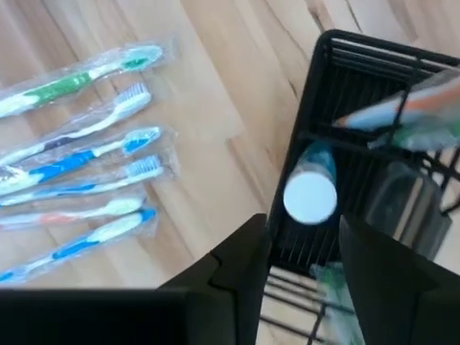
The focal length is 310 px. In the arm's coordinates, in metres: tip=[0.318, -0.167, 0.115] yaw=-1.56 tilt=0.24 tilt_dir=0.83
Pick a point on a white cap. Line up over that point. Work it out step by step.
White cap: at (310, 195)
Going straight down, the gripper lands at: (309, 206)
Error right in the image ≈ 0.000 m
Error up in the image ≈ 0.005 m
Image right, in the arm's axes = (cos(yaw), sin(yaw)) = (cos(-1.56), sin(-1.56)) = (0.011, -1.000)
Image up, in the arm's axes = (-sin(yaw), cos(yaw)) = (1.000, 0.011)
Move = error right × image right + error up × image up = 0.000 × (0.011, -1.000) + 0.005 × (1.000, 0.011) = (0.005, 0.000) m
Target = tip + move = (0.318, -0.167) + (0.005, 0.000) = (0.323, -0.167) m
Distance to move = √(0.005² + 0.000²) = 0.005 m
Lined up to begin with (within 0.02 m)? 0.005 < 0.02, so yes
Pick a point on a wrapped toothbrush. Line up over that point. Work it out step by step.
Wrapped toothbrush: at (451, 107)
Going straight down, the gripper lands at: (309, 206)
Error right in the image ≈ 0.049 m
Error up in the image ≈ 0.040 m
Image right, in the arm's axes = (cos(yaw), sin(yaw)) = (cos(-1.56), sin(-1.56)) = (0.011, -1.000)
Image up, in the arm's axes = (-sin(yaw), cos(yaw)) = (1.000, 0.011)
Move = error right × image right + error up × image up = 0.049 × (0.011, -1.000) + 0.040 × (1.000, 0.011) = (0.041, -0.049) m
Target = tip + move = (0.318, -0.167) + (0.041, -0.049) = (0.359, -0.216) m
Distance to move = √(0.041² + (-0.049)²) = 0.064 m
Lined up to begin with (within 0.02 m)? 0.064 ≥ 0.02, so no
